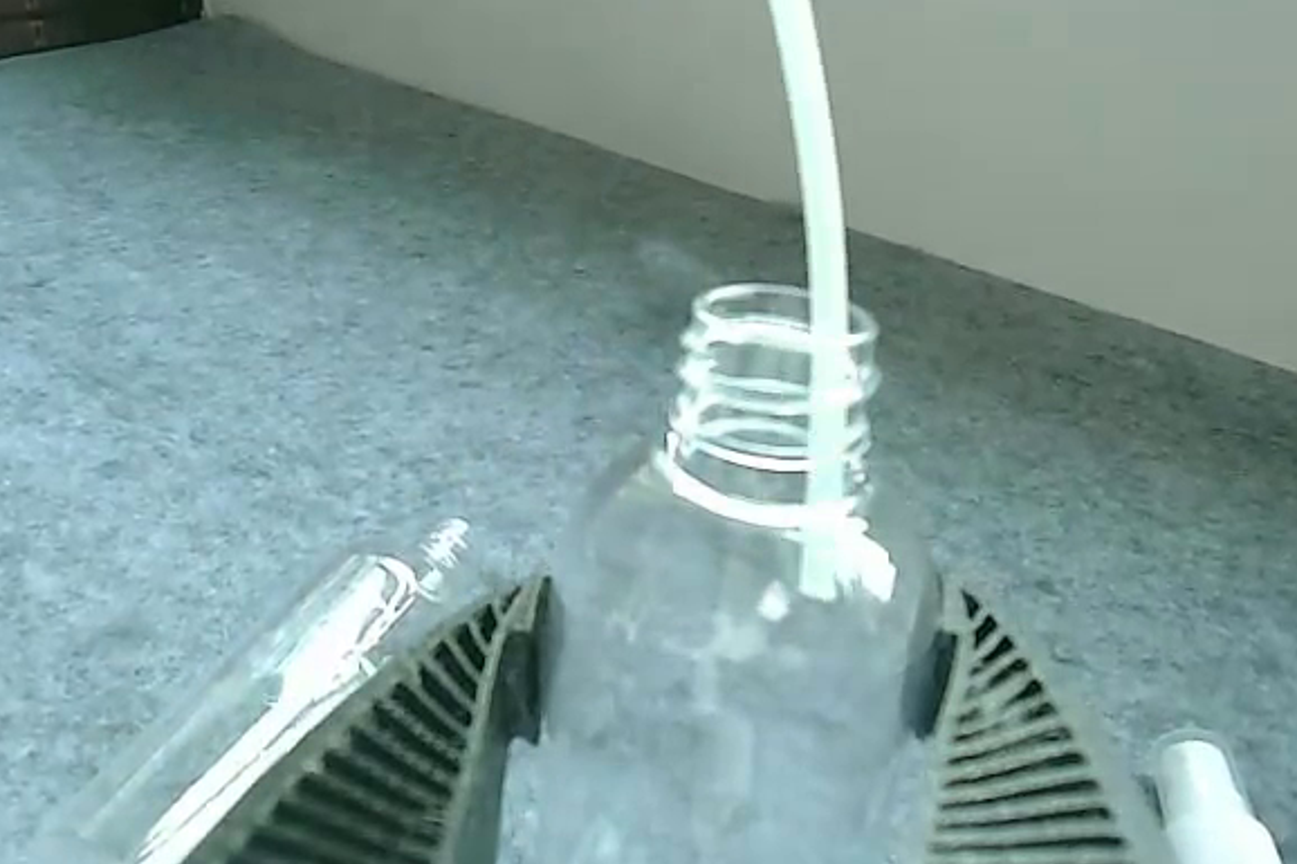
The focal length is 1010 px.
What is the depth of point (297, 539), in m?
0.288
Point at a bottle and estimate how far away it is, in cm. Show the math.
Pixel: (730, 719)
Endpoints: (556, 606), (936, 639)
Apparent size = sqrt((936 - 556)^2 + (639 - 606)^2) = 381 px
True size ≈ 4.2 cm
Distance = focal length * true size / apparent size = 1010 * 4.2 / 381 = 11.1 cm
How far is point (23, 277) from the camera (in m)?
0.397
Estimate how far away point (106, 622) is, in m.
0.259
